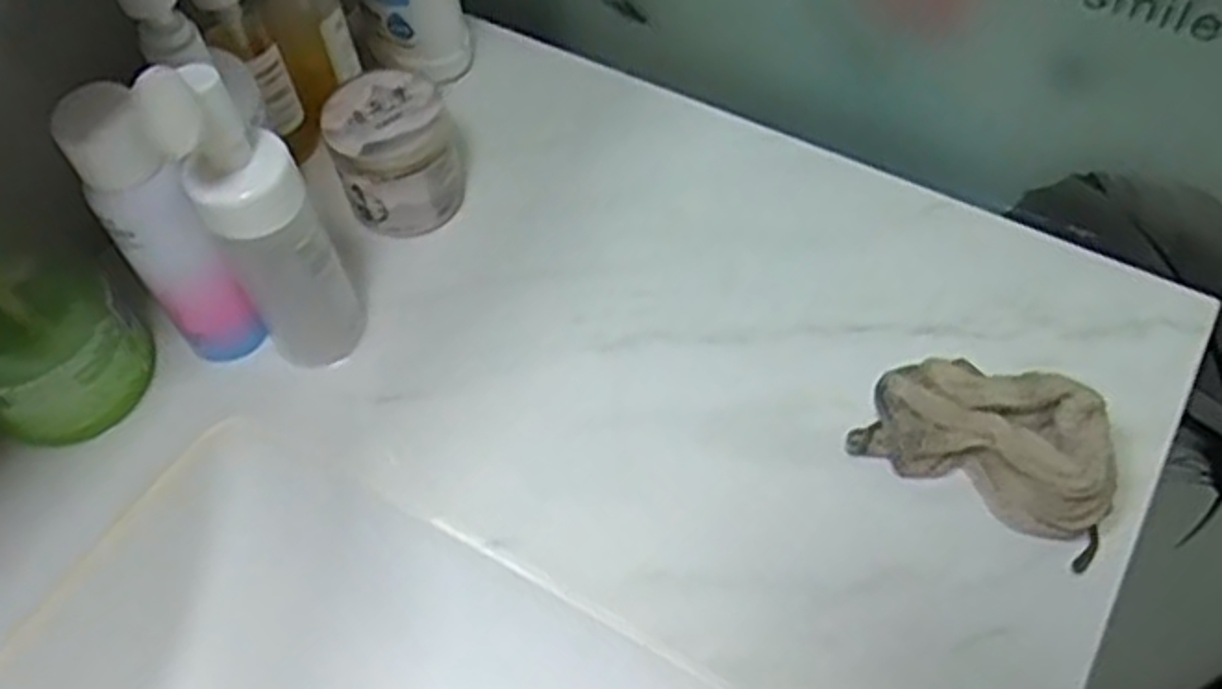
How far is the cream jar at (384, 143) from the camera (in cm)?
58.1
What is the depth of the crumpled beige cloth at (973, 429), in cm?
49.0
